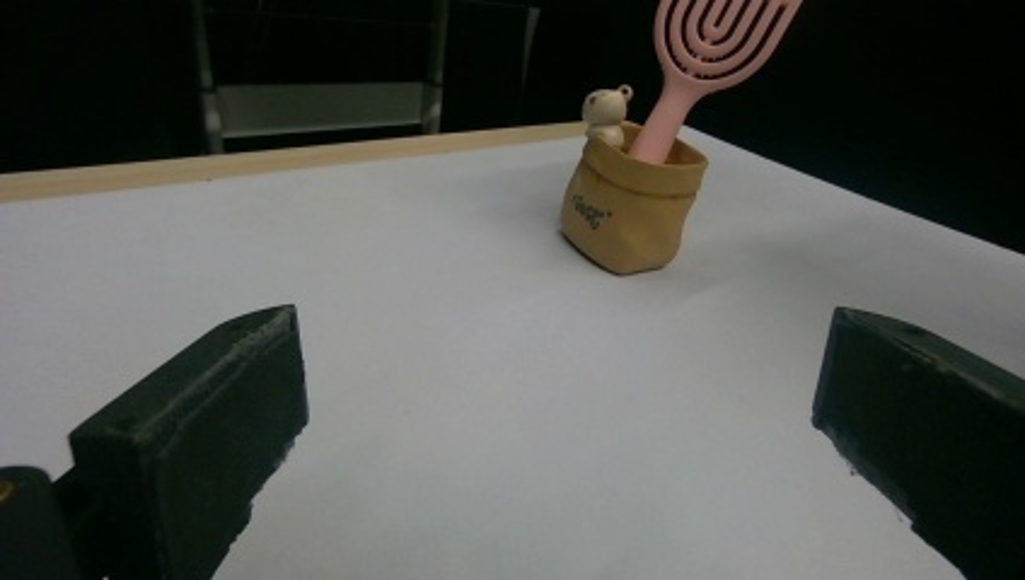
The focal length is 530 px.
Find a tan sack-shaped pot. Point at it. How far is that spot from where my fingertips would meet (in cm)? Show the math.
Where the fingertips would meet: pixel (557, 324), depth ≈ 11.4 cm
Tan sack-shaped pot: pixel (627, 199), depth ≈ 31.4 cm
Forward = object depth - fingertip depth = 31.4 - 11.4 = 20.0 cm
Right of the fingertips ≈ 5.9 cm
Down from the fingertips ≈ -6.2 cm
Straight-line distance = √(forward² + right² + down²) = √(20.0² + 5.9² + (-6.2)²) = 21.8 cm
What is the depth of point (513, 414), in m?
0.230
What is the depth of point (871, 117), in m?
0.653
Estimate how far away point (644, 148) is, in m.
0.337
